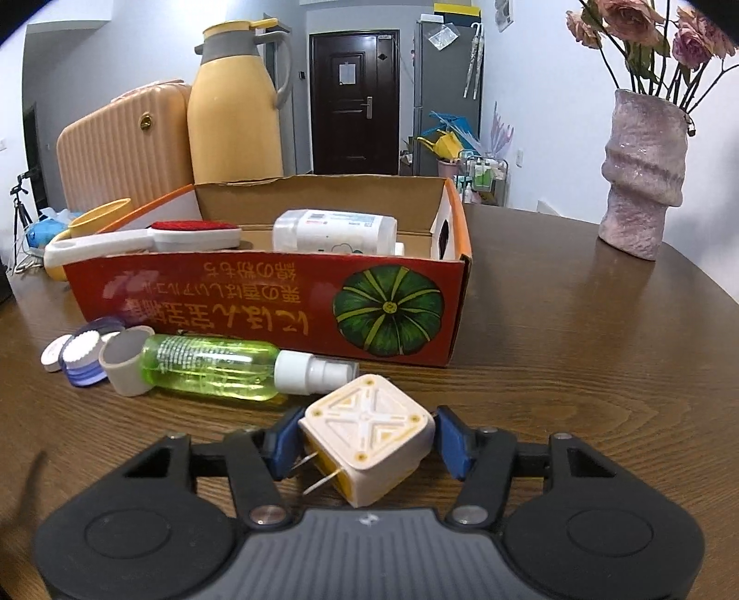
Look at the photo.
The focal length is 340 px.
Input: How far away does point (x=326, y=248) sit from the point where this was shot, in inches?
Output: It's roughly 8.8 inches from the lens.
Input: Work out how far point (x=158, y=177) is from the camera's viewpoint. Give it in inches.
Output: Estimated at 16.1 inches.
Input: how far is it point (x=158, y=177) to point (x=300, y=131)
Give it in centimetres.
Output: Somewhere around 414.7 centimetres.
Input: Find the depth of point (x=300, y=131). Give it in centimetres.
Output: Around 378.1 centimetres.
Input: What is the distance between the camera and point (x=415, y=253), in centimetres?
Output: Point (x=415, y=253) sits about 34.1 centimetres away.
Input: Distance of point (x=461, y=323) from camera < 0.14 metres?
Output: No
